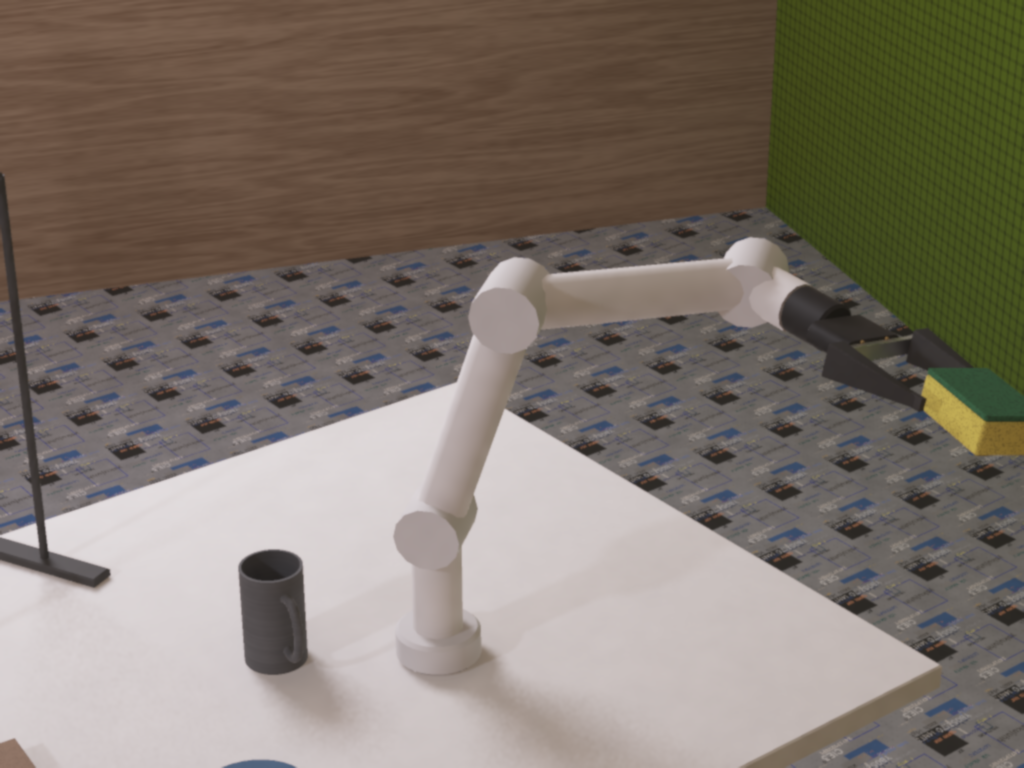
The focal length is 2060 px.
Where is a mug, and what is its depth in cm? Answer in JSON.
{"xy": [273, 611], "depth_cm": 210.0}
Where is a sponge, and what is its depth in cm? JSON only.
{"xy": [976, 409], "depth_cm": 183.0}
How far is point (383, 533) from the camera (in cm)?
239.4
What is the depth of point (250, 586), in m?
2.093
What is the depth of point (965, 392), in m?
1.860
